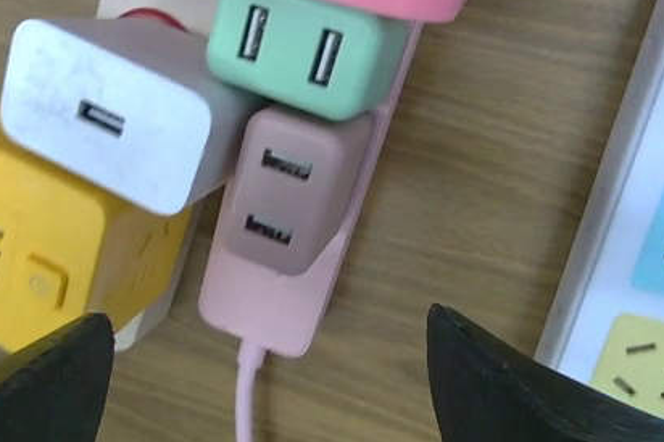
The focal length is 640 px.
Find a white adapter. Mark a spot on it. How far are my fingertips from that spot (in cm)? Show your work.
Where the fingertips would meet: pixel (267, 326), depth ≈ 14.9 cm
White adapter: pixel (116, 100), depth ≈ 14.6 cm
Forward = object depth - fingertip depth = 14.6 - 14.9 = -0.3 cm
Right of the fingertips ≈ -3.5 cm
Down from the fingertips ≈ -5.2 cm
Distance = sqrt(forward^2 + right^2 + down^2) = sqrt((-0.3)^2 + (-3.5)^2 + (-5.2)^2) = 6.3 cm
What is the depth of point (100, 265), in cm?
16.1
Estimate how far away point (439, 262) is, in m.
0.226
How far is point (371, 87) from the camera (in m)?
0.147
